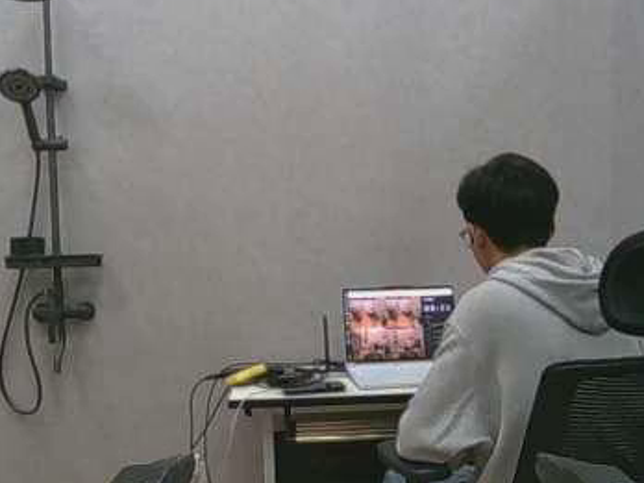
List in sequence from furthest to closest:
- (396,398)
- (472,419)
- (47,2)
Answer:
(47,2) → (396,398) → (472,419)

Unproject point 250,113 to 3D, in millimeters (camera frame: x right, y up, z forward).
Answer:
(-221, 398, 2331)

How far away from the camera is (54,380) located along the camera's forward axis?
2297 mm

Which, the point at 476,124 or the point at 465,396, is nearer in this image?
the point at 465,396

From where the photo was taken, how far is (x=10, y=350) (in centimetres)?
229.3

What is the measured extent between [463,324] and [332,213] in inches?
43.76

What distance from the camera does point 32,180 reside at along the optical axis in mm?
2305

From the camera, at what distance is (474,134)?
2.350m

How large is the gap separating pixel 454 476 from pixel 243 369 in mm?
862

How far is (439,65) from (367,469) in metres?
1.277

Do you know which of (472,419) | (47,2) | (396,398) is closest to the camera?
(472,419)

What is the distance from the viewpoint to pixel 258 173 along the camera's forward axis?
7.638 ft

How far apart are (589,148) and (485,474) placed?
143.9 cm

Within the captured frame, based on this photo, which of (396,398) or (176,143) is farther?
(176,143)

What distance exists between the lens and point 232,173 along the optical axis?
7.629ft

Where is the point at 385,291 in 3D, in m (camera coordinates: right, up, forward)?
(0.193, -0.152, 2.168)

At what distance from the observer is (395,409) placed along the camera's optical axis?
6.213 ft

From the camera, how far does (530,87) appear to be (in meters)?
2.358

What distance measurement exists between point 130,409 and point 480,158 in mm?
1372

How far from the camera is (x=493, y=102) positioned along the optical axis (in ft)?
7.721

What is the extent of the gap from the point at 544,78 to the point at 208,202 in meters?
1.144

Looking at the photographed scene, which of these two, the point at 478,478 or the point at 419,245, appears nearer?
the point at 478,478

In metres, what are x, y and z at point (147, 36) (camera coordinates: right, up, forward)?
(-0.542, 0.635, 2.325)
